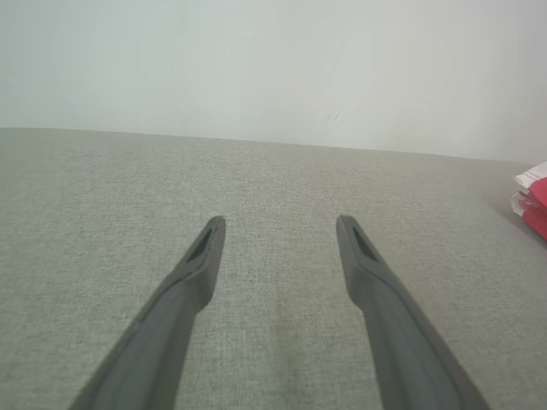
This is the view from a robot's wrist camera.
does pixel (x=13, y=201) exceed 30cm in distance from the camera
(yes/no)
No
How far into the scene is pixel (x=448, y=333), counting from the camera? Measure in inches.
Around 6.6in.
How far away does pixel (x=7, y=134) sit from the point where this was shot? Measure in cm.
I'd say 31.0cm.
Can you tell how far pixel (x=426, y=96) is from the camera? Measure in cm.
Around 56.6cm.
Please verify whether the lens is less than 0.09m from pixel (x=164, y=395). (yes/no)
Yes
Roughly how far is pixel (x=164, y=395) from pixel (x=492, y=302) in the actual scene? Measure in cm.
Best guess: 22.6cm.
